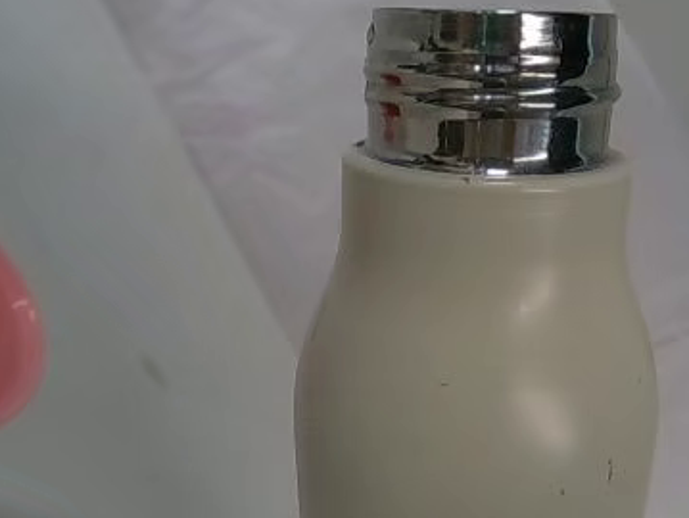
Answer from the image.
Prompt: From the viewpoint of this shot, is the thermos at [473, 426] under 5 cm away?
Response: no

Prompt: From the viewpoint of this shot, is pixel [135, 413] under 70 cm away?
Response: yes

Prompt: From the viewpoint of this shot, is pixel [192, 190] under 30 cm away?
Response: no

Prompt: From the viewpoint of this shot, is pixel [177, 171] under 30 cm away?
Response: no

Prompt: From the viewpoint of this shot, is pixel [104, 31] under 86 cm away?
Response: yes

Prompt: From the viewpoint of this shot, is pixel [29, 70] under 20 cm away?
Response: no

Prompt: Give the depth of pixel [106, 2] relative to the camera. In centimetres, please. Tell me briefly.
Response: Roughly 59 cm.

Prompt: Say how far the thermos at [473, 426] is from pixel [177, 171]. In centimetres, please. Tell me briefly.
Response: 44 cm or so.

